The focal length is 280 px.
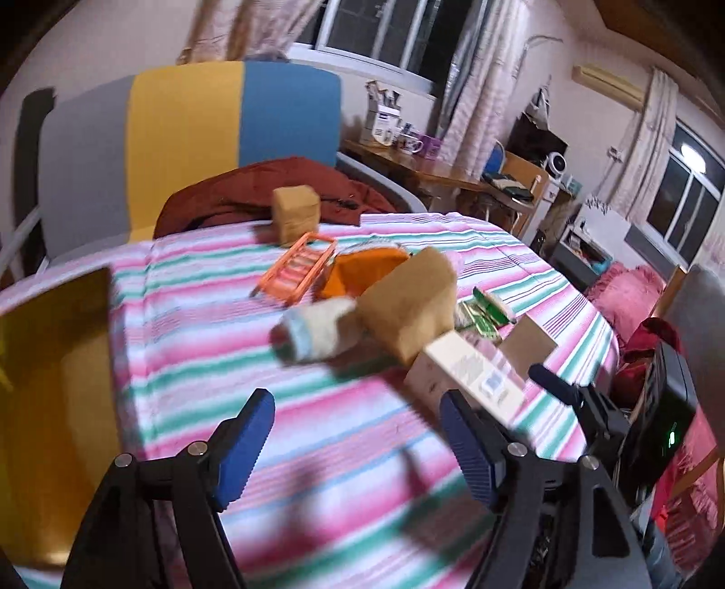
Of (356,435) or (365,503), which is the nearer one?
(365,503)

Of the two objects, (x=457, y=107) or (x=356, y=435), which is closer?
(x=356, y=435)

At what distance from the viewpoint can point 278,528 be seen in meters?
0.139

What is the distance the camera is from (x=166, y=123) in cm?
52.8

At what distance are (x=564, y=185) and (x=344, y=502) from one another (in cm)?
293.2

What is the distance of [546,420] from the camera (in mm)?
248

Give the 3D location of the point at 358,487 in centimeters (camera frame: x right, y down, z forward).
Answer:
(0.2, 12.2, 17.3)

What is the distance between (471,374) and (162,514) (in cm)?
26.2

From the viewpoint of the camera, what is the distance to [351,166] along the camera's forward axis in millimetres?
875

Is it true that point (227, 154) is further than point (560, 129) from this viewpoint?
No

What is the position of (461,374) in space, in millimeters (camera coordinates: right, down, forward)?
(85, 46, 210)

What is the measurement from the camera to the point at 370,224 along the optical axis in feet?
1.606

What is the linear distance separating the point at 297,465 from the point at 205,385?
0.099 m

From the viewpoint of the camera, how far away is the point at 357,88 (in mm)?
1001

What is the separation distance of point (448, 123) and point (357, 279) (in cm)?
154.0

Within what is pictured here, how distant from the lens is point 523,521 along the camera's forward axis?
0.145 ft

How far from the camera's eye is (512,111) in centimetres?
149.9

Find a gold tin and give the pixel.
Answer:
(50, 361)
